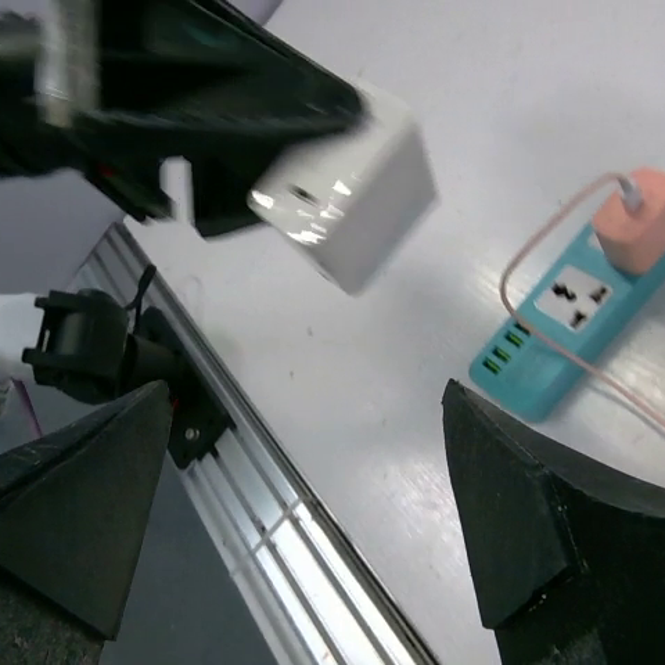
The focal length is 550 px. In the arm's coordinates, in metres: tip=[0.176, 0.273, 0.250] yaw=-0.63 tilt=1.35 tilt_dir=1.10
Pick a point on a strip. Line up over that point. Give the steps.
Strip: at (561, 326)
Where the gripper would land: (551, 495)
Gap right in the picture ≈ 0.029 m
Gap up in the picture ≈ 0.094 m
Picture right, in the arm's axes = (cos(yaw), sin(yaw)) = (cos(-0.63), sin(-0.63)) = (0.808, -0.589)
Picture up, in the arm's axes = (-sin(yaw), cos(yaw)) = (0.589, 0.808)
Move = gap right × picture right + gap up × picture up = 0.029 × (0.808, -0.589) + 0.094 × (0.589, 0.808) = (0.079, 0.059) m
Goal = tip + move = (0.176, 0.273) + (0.079, 0.059) = (0.255, 0.332) m
Length of the move = √(0.079² + 0.059²) = 0.099 m
Lined up before moving (within 0.02 m)? 0.099 ≥ 0.02, so no
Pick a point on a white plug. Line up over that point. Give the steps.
White plug: at (347, 187)
Where the gripper would land: (551, 495)
Gap right in the picture ≈ 0.016 m (measured parallel to the ground, though from here the point appears left of the landing spot)
Gap up in the picture ≈ 0.063 m
Picture right, in the arm's axes = (cos(yaw), sin(yaw)) = (cos(-0.63), sin(-0.63)) = (0.808, -0.589)
Picture up, in the arm's axes = (-sin(yaw), cos(yaw)) = (0.589, 0.808)
Move = gap right × picture right + gap up × picture up = 0.016 × (0.808, -0.589) + 0.063 × (0.589, 0.808) = (0.050, 0.041) m
Goal = tip + move = (0.176, 0.273) + (0.050, 0.041) = (0.226, 0.314) m
Length of the move = √(0.050² + 0.041²) = 0.065 m
Lined up before moving (within 0.02 m)? 0.065 ≥ 0.02, so no
